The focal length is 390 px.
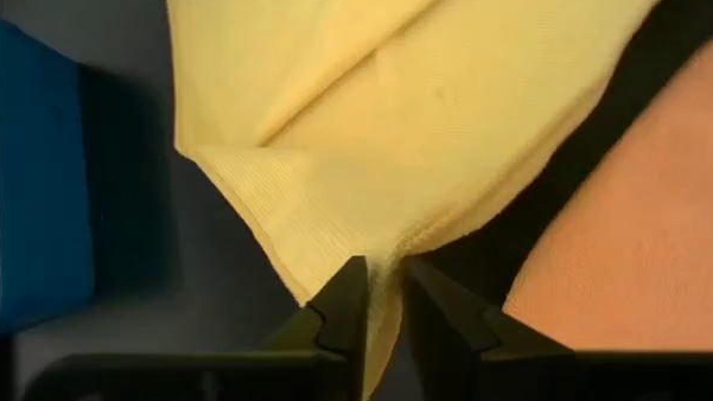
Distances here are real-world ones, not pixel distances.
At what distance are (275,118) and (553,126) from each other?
0.149 m

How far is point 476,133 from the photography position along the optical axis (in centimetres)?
17.9

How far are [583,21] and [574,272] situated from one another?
107 millimetres

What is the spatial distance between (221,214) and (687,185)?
245 millimetres

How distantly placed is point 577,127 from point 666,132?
0.031 metres

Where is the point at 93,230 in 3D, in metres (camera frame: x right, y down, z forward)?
(-0.227, 0.026, 0.324)

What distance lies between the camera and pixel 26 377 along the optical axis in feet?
1.102

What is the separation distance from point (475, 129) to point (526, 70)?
1.33 inches

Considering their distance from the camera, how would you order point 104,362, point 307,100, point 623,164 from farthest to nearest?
1. point 307,100
2. point 623,164
3. point 104,362

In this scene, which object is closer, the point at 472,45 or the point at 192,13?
the point at 472,45

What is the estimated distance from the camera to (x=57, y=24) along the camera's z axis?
39.3cm

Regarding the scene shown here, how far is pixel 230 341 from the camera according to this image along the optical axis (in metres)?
0.239

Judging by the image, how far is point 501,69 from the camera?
18.0cm

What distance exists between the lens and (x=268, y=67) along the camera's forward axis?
239 mm

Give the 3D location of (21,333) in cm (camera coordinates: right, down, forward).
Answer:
(-31.5, 12.6, 35.0)

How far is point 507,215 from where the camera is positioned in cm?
17.8

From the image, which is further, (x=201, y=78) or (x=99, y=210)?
(x=99, y=210)

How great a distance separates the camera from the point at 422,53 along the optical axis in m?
0.199

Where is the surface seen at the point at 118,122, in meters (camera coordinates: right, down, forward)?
(-0.207, -0.067, 0.328)

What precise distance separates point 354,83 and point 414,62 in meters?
0.035

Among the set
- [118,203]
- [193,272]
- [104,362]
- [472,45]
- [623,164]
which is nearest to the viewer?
[104,362]

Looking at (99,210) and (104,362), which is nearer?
(104,362)

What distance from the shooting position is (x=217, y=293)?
9.88 inches
